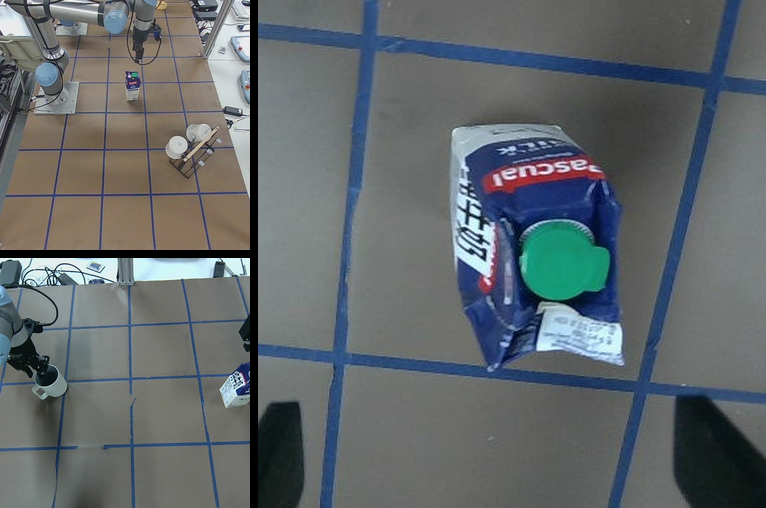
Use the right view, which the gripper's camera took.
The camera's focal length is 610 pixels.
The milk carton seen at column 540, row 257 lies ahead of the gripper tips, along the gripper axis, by 9 centimeters.
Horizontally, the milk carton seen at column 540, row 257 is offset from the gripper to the right.
